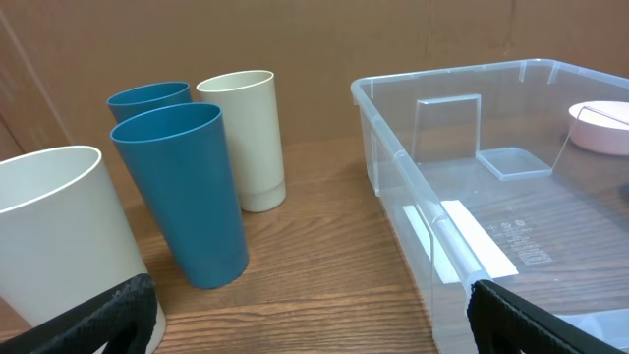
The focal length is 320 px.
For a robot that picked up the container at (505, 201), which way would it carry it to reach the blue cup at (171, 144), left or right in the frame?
Left.
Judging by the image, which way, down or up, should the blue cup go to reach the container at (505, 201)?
Down.
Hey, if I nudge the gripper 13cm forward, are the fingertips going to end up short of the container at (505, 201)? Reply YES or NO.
YES.
